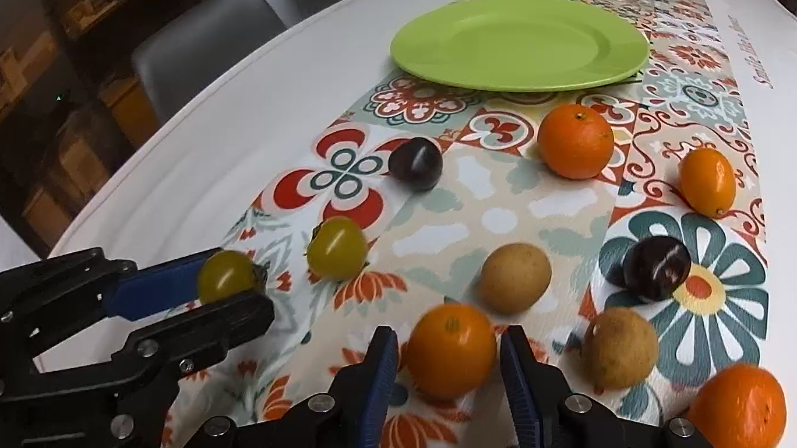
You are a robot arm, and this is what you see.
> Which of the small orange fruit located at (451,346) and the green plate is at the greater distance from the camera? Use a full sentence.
In terms of distance to the camera, between the small orange fruit located at (451,346) and the green plate the larger belongs to the green plate.
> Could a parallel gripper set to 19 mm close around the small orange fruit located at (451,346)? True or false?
false
